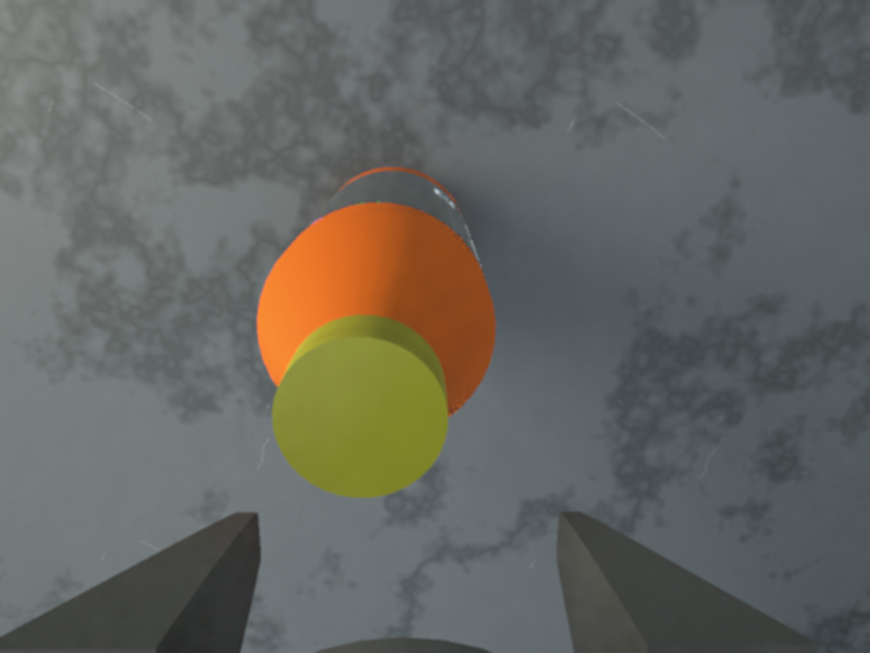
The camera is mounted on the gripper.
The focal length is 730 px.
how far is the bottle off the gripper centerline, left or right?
0.6 centimeters left
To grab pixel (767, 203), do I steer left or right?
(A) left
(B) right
(B)
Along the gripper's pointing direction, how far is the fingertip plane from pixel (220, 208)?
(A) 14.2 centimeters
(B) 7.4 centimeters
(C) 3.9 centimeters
(A)
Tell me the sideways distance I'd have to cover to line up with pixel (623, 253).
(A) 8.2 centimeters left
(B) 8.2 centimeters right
(B)
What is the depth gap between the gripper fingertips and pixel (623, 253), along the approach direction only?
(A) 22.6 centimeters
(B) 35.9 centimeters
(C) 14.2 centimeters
(C)
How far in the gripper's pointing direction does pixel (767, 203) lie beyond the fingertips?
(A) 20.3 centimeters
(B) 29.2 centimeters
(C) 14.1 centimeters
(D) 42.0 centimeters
(C)
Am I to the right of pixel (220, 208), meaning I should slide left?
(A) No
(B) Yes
(B)
